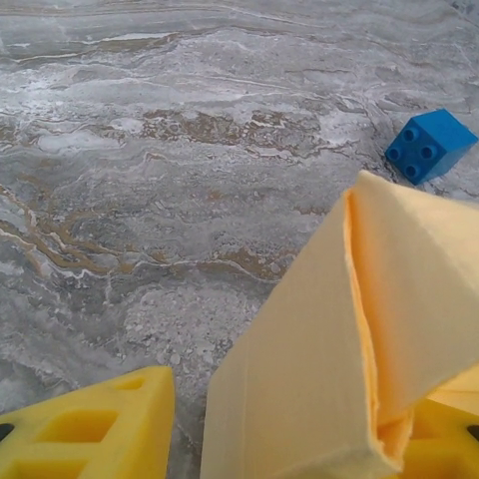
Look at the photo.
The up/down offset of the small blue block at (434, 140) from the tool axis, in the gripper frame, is 1.0 inches up.
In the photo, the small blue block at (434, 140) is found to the right of the gripper.
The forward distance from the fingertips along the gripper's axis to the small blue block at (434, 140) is 6.7 inches.
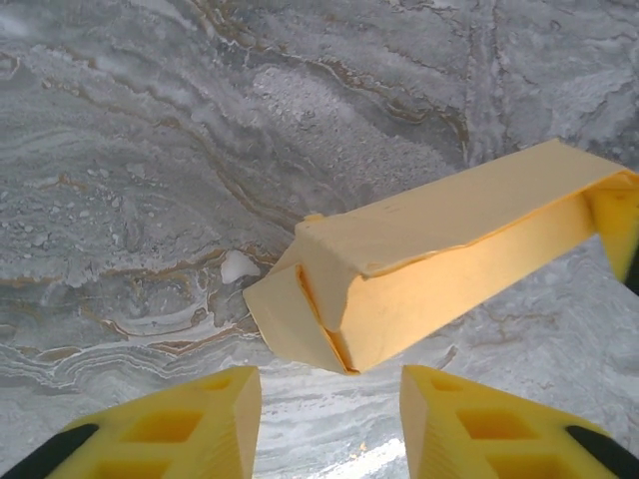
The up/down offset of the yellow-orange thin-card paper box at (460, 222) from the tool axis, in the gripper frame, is 0.9 inches up.
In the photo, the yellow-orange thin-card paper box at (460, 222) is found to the right of the gripper.
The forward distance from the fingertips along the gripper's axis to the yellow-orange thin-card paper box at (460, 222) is 2.0 inches.
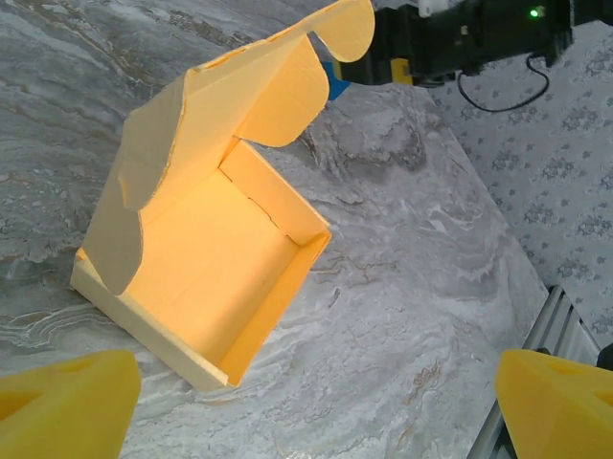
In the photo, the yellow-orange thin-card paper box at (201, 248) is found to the left of the gripper.
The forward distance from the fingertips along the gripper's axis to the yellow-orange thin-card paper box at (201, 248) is 6.8 inches.
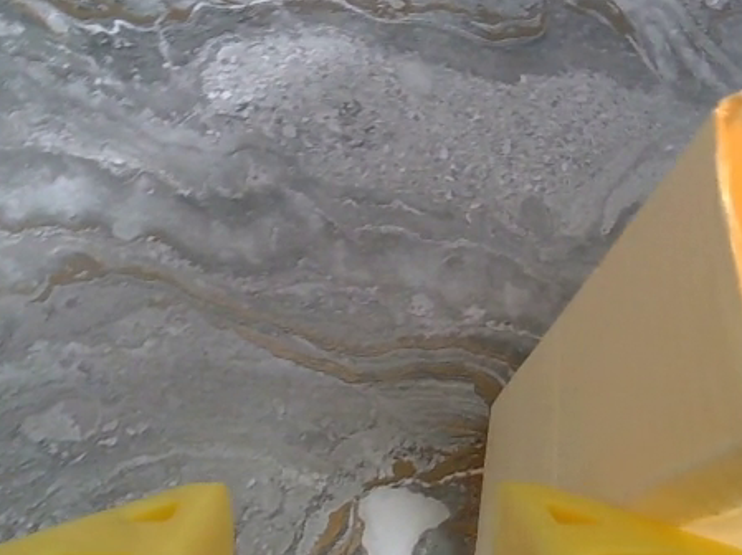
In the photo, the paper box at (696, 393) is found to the right of the gripper.
